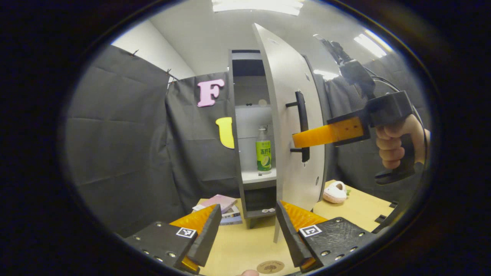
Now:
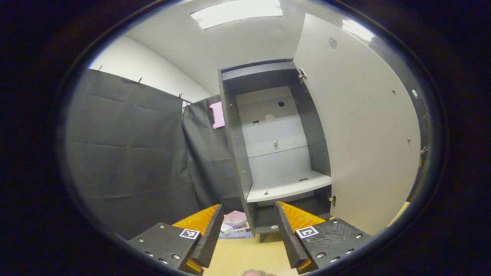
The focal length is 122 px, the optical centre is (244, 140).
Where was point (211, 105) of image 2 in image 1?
[199, 84]
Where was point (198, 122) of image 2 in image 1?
[183, 99]
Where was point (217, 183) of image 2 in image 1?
[197, 164]
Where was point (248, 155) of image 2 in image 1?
[238, 136]
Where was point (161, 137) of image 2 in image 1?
[143, 111]
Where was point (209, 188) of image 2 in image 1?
[188, 169]
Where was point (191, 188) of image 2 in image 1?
[170, 168]
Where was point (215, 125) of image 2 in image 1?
[200, 104]
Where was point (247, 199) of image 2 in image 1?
[243, 179]
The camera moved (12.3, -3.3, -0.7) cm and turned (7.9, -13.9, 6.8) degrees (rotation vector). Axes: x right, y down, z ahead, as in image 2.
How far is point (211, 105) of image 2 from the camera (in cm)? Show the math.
Match in image 1: (199, 84)
Lens distortion: too large to triangulate
Depth ≈ 134.3 cm
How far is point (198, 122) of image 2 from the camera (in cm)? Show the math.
Match in image 1: (183, 99)
Lens distortion: too large to triangulate
Depth ≈ 131.3 cm
